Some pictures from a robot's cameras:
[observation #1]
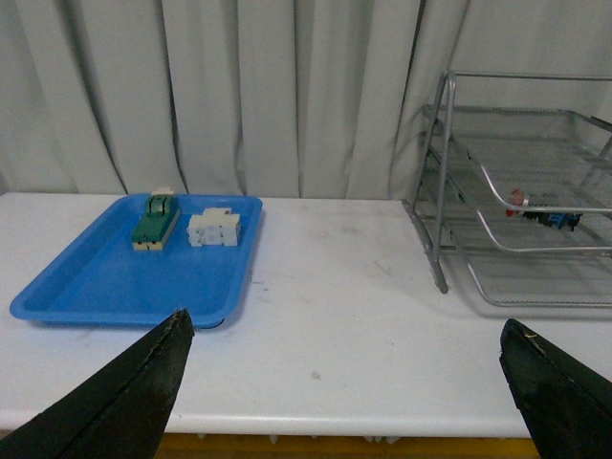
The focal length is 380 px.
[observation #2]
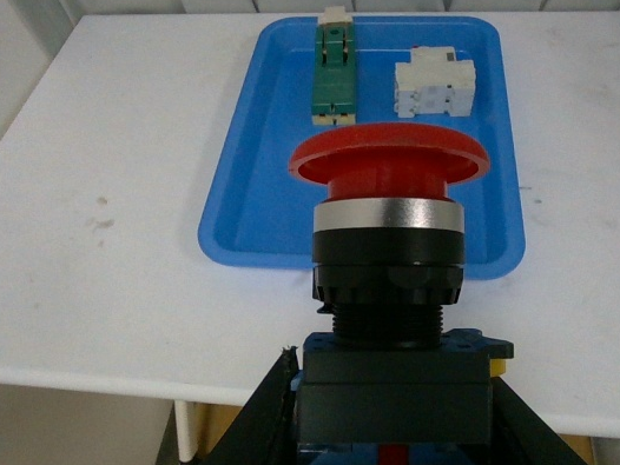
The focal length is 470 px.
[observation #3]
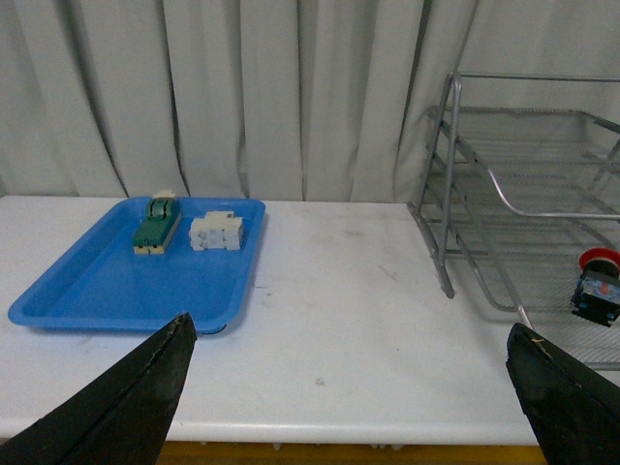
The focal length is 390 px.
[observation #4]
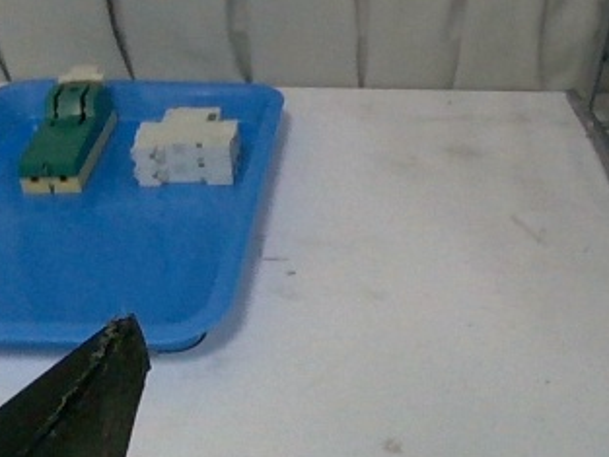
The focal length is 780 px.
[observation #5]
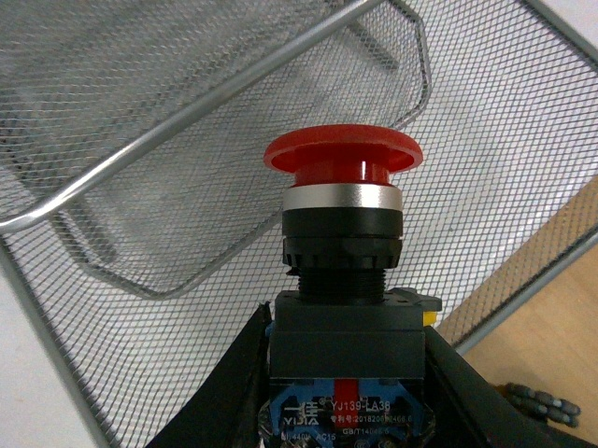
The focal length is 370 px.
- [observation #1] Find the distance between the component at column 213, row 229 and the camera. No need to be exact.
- approx. 59 cm
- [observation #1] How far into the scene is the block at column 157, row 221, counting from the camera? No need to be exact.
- approx. 61 cm
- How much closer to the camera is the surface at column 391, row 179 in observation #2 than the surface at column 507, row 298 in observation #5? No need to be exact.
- 6 cm
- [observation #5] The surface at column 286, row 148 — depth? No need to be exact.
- approx. 8 cm
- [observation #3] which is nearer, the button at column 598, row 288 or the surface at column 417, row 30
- the button at column 598, row 288
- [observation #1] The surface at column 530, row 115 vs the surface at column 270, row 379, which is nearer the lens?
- the surface at column 270, row 379
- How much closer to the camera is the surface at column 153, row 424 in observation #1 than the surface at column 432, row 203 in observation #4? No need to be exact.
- 51 cm
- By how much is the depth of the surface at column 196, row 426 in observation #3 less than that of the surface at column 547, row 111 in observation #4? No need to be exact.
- 35 cm
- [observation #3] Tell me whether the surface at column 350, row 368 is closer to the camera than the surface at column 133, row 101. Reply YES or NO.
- YES
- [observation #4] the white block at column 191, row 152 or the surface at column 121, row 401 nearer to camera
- the surface at column 121, row 401
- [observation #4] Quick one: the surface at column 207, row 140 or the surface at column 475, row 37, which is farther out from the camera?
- the surface at column 475, row 37
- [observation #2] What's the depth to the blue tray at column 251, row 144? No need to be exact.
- approx. 48 cm
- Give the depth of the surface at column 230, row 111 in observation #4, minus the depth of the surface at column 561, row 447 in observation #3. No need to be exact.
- 61 cm
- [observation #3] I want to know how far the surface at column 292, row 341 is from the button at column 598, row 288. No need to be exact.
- approx. 31 cm
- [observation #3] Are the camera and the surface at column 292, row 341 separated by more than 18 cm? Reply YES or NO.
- YES
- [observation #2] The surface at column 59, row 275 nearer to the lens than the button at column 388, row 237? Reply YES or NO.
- NO
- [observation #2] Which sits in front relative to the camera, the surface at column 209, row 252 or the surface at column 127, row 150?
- the surface at column 209, row 252
